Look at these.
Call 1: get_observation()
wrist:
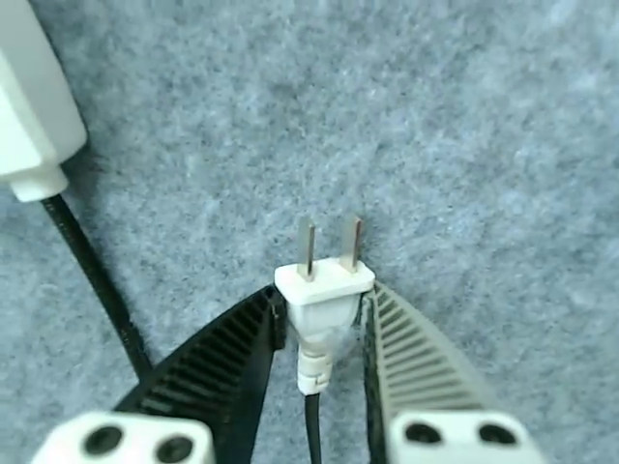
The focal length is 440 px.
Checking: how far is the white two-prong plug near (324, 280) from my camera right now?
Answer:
11.3 cm.
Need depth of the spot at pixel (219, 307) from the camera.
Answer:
12.4 cm.
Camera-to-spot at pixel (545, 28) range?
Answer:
9.1 cm.
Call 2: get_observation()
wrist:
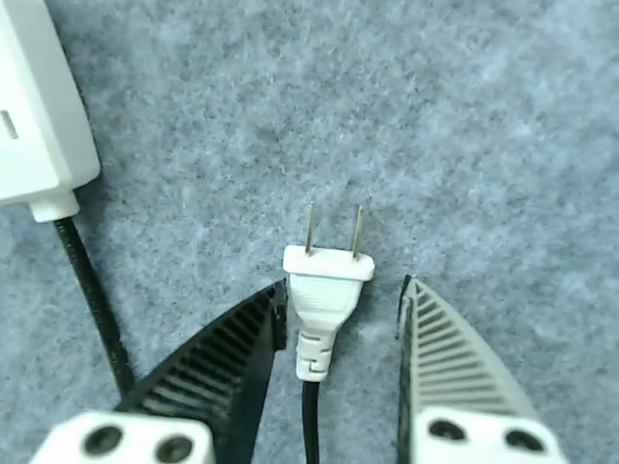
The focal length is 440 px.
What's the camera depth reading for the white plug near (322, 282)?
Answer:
11.5 cm.
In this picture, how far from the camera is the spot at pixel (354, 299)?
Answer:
11.6 cm.
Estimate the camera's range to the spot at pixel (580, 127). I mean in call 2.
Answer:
11.1 cm.
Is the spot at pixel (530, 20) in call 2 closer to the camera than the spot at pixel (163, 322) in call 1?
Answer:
Yes.
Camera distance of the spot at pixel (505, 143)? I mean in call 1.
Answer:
10.1 cm.
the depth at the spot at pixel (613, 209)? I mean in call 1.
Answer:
10.8 cm.
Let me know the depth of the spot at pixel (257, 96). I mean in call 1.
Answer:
9.9 cm.
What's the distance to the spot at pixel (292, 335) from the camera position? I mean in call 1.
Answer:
12.5 cm.
